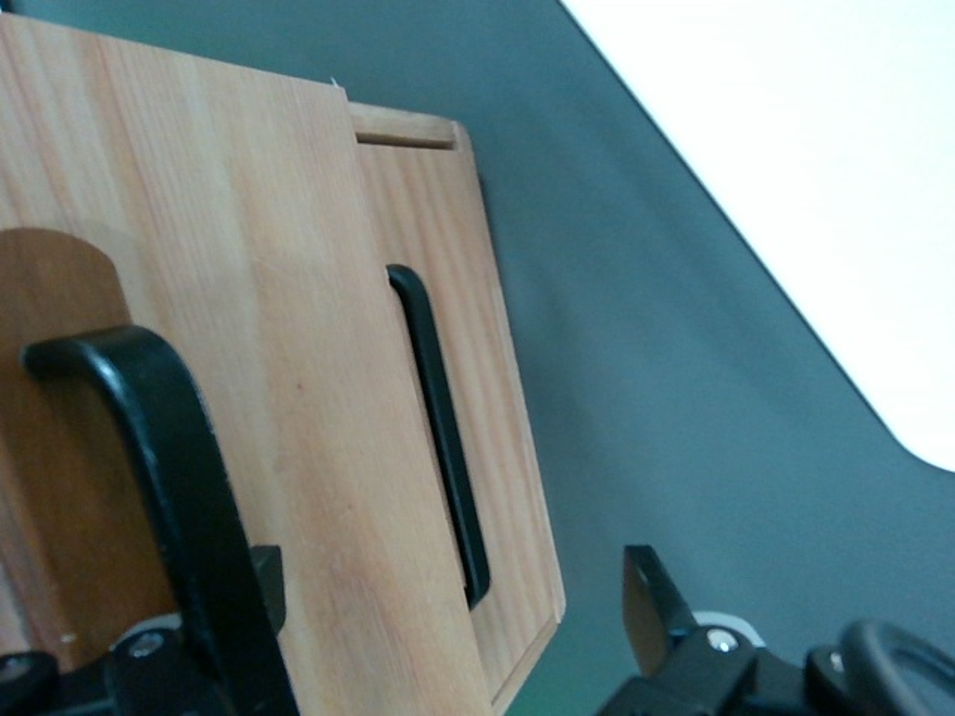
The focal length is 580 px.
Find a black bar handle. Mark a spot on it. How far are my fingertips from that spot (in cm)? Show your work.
Where the fingertips would meet: at (448, 556), depth ≈ 15.5 cm
Black bar handle: at (135, 369), depth ≈ 9.6 cm
Ahead = object depth − fingertip depth = 9.6 − 15.5 = -5.9 cm
Right of the fingertips ≈ -4.9 cm
Down from the fingertips ≈ -5.2 cm
Straight-line distance = √(ahead² + right² + down²) = √((-5.9)² + (-4.9)² + (-5.2)²) = 9.3 cm
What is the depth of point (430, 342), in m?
0.248
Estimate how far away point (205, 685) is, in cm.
8.5
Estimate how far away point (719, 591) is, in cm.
34.6
